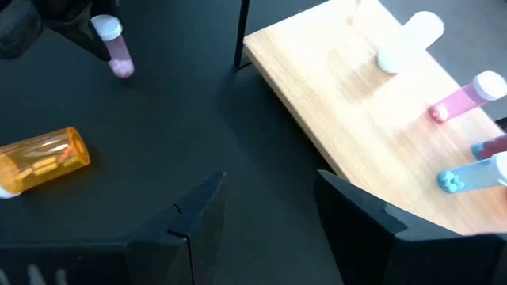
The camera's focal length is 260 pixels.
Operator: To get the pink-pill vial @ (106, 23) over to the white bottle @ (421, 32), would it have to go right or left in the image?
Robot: Right.
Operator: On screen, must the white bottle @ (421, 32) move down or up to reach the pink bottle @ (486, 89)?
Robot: Down.
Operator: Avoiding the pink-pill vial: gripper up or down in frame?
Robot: Down.
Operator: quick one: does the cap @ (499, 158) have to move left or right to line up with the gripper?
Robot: Left.
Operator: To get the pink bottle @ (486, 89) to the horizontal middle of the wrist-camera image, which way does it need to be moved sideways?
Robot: Left.
